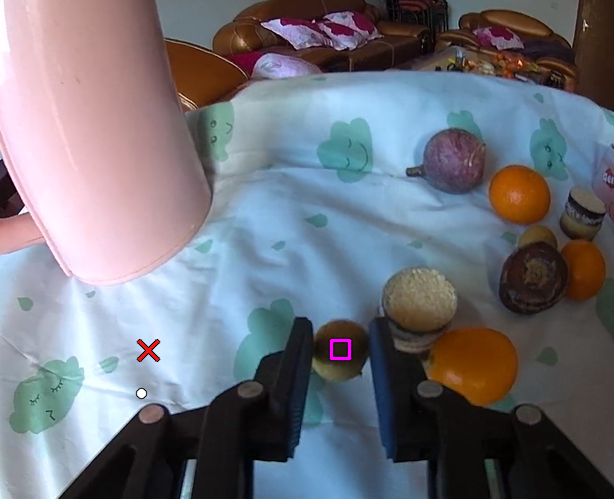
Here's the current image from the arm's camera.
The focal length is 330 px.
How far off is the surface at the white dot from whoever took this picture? 0.138 m
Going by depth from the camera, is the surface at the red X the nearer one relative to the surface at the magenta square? no
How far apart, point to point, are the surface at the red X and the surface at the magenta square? 0.109 m
